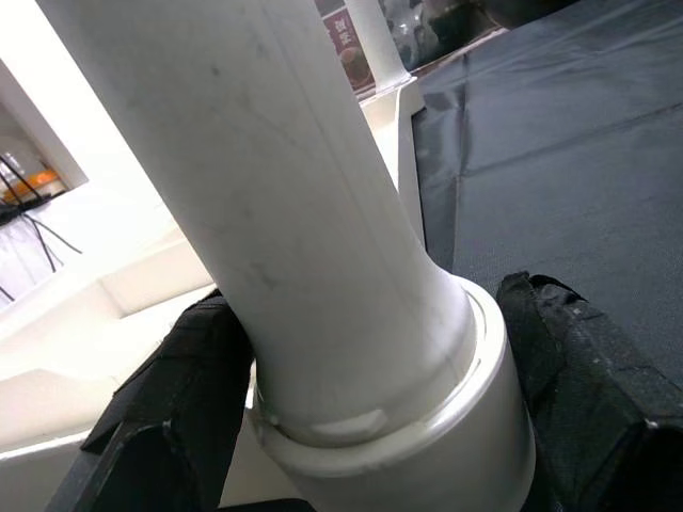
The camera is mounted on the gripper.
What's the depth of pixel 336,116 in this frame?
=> 64 mm
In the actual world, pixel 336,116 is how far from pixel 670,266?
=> 128 mm
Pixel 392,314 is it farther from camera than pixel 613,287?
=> no
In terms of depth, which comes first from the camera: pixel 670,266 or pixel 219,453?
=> pixel 219,453
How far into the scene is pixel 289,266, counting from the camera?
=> 65 mm
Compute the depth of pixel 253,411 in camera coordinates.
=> 87 mm
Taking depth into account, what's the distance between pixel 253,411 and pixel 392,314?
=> 39 mm
